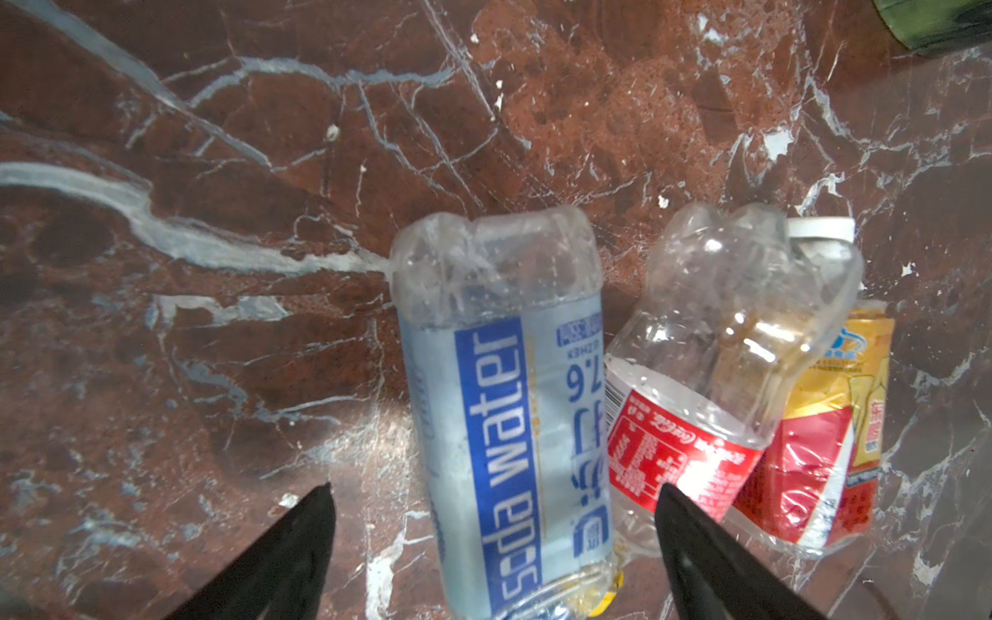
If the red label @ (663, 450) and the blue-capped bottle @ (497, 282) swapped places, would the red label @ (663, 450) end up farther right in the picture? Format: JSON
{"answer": "no"}

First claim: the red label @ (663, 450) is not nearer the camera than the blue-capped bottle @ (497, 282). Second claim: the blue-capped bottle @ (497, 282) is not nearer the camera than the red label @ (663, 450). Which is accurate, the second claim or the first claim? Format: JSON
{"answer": "the first claim"}

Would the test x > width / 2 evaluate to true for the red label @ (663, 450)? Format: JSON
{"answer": "yes"}

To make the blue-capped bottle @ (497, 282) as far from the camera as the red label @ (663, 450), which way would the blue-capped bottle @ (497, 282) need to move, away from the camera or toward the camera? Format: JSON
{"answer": "away from the camera"}

